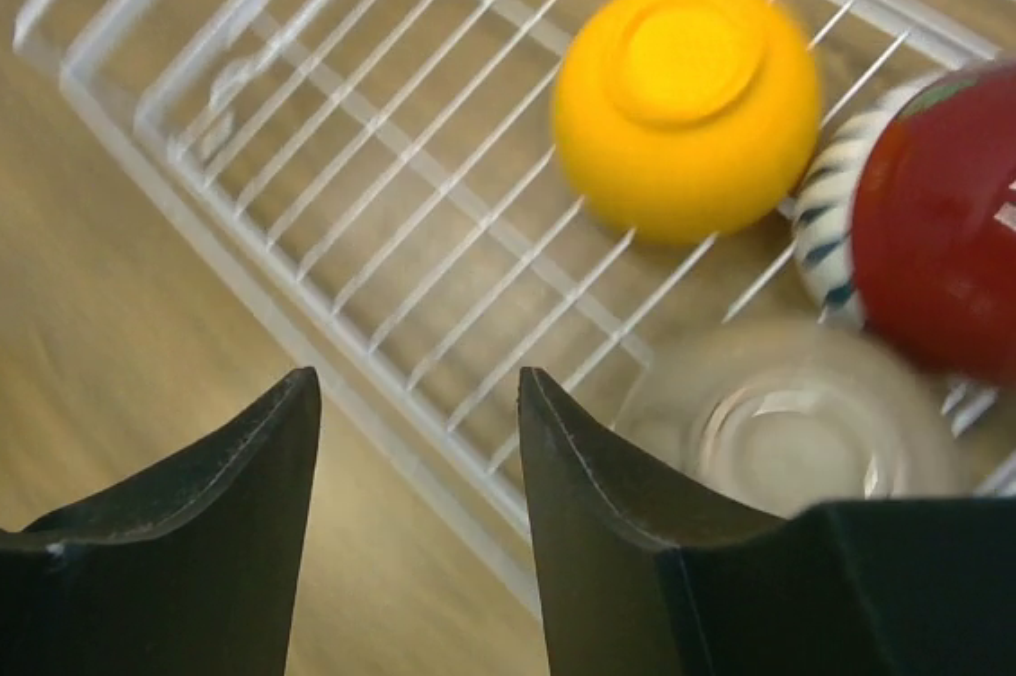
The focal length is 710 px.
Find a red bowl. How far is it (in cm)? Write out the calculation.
Location: (934, 207)
Opposite edges: (933, 83), (933, 369)
Size in pixels = 369 - 83 = 286 px
Physical size ≈ 9.4 cm
Distance from the camera = focal length × physical size / size in pixels = 710 × 9.4 / 286 = 23.3 cm
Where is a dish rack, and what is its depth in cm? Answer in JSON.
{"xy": [310, 45], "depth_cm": 42.4}
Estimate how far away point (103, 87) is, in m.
0.467
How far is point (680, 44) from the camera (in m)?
0.255
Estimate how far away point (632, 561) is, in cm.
5.8
